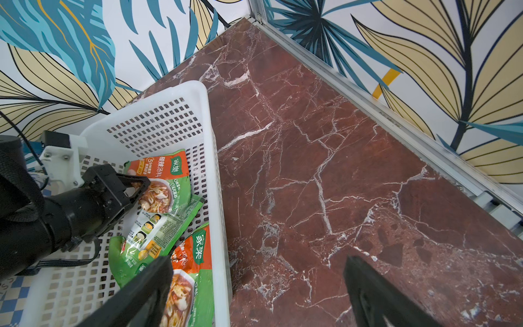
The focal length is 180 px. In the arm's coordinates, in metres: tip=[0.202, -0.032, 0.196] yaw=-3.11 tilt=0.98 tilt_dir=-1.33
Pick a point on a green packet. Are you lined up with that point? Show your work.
Green packet: pixel (157, 229)
Going straight down, the gripper lands at: (297, 264)
Offset right in the picture ≈ -0.229 m
Offset up in the picture ≈ 0.047 m
Picture right, in the arm's axes = (cos(yaw), sin(yaw)) = (cos(-3.11), sin(-3.11)) = (-1.000, -0.032)
Picture up, in the arm's axes = (-sin(yaw), cos(yaw)) = (0.032, -1.000)
Move = offset right × picture right + offset up × picture up = -0.229 × (-1.000, -0.032) + 0.047 × (0.032, -1.000) = (0.231, -0.040) m
New position = tip + move = (0.202, -0.032) + (0.231, -0.040) = (0.433, -0.072) m
Distance to move = √(0.231² + (-0.040)²) = 0.234 m
Lined up (within 0.02 m)? 0.234 ≥ 0.02, so no
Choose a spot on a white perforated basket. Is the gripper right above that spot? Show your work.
White perforated basket: pixel (164, 124)
Going straight down, the gripper lands at: (297, 264)
Offset right in the picture ≈ -0.220 m
Offset up in the picture ≈ 0.217 m
Picture right, in the arm's axes = (cos(yaw), sin(yaw)) = (cos(-3.11), sin(-3.11)) = (-1.000, -0.032)
Picture up, in the arm's axes = (-sin(yaw), cos(yaw)) = (0.032, -1.000)
Move = offset right × picture right + offset up × picture up = -0.220 × (-1.000, -0.032) + 0.217 × (0.032, -1.000) = (0.227, -0.210) m
New position = tip + move = (0.202, -0.032) + (0.227, -0.210) = (0.429, -0.242) m
Distance to move = √(0.227² + (-0.210)²) = 0.309 m
Lined up (within 0.02 m)? 0.309 ≥ 0.02, so no
